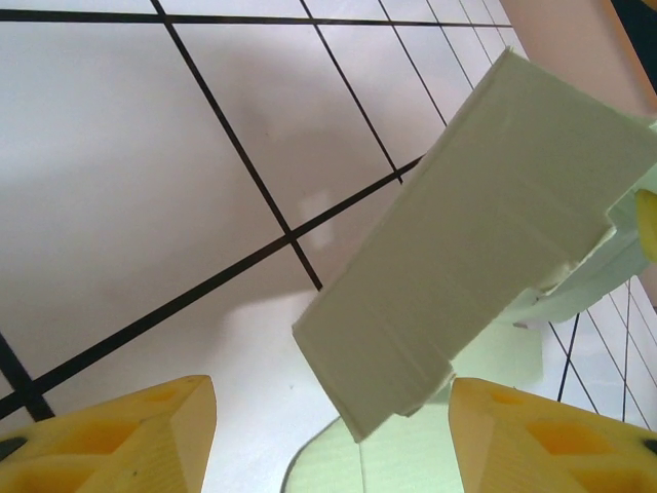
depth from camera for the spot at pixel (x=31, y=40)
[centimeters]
approx. 12.3 centimeters
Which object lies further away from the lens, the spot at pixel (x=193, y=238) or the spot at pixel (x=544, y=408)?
the spot at pixel (x=193, y=238)
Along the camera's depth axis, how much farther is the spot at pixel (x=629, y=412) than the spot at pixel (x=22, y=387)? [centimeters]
approx. 29.5 centimeters
